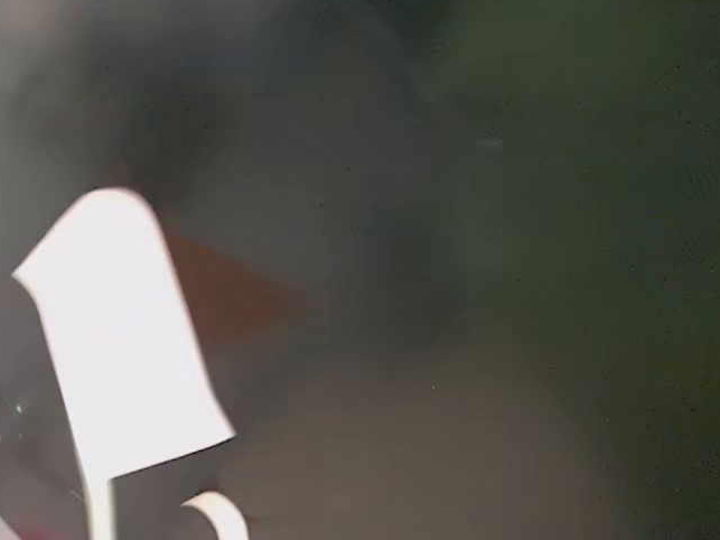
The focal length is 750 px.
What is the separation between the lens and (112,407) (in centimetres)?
22.5

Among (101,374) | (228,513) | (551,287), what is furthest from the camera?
(228,513)

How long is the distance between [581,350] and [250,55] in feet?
0.264

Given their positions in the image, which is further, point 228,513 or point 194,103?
point 228,513

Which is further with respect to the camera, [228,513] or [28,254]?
[228,513]

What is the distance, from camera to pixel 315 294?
0.599ft

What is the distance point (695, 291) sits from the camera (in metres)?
0.145

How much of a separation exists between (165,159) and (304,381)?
0.066 meters

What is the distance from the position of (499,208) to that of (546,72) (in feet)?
0.081

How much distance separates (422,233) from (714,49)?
0.053m

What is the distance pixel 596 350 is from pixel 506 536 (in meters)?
0.064

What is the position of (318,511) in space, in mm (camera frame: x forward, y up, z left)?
(236, -70, 13)

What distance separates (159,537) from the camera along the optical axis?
30.3 cm

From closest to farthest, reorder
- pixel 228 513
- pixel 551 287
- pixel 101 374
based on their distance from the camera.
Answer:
pixel 551 287, pixel 101 374, pixel 228 513

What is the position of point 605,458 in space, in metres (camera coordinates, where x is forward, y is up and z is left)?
(0.174, -0.036, -0.046)

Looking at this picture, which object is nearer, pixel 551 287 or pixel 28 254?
pixel 551 287

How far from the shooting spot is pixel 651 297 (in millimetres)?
149

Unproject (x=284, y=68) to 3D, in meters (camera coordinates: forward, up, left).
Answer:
(0.151, 0.035, 0.015)

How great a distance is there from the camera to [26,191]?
0.693 ft

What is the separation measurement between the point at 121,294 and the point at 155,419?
0.036 meters

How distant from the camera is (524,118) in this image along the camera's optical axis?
0.138 m

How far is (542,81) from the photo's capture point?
0.133m

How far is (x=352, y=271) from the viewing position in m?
0.174
